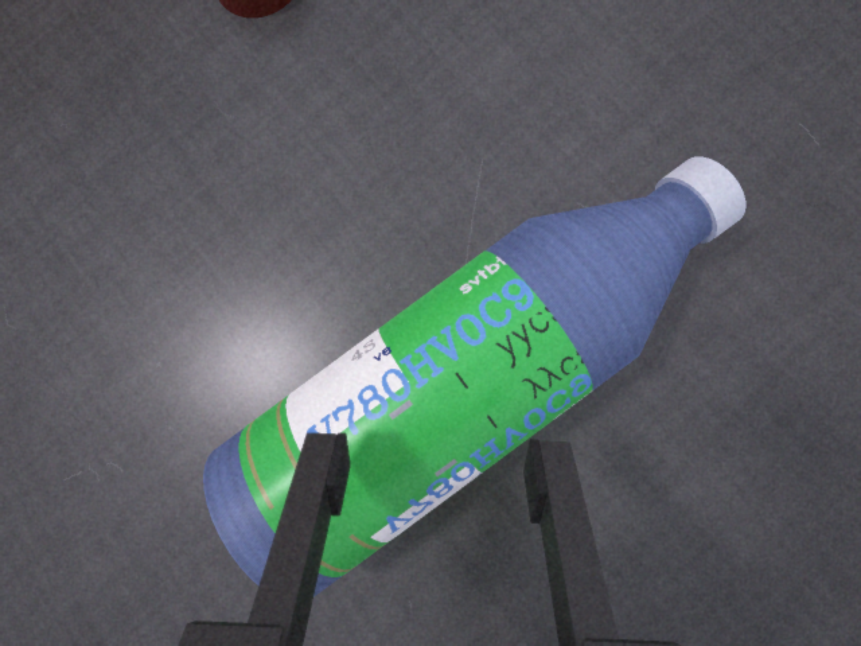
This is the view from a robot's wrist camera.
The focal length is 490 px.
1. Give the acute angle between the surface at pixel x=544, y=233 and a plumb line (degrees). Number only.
50
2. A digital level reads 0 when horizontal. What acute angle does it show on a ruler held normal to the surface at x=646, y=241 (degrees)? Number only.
64
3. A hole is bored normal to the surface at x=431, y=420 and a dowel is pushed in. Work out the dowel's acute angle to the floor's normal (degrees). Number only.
12
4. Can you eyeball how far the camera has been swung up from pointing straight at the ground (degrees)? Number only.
9
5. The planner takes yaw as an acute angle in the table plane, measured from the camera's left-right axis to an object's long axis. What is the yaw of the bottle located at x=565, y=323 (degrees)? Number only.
36
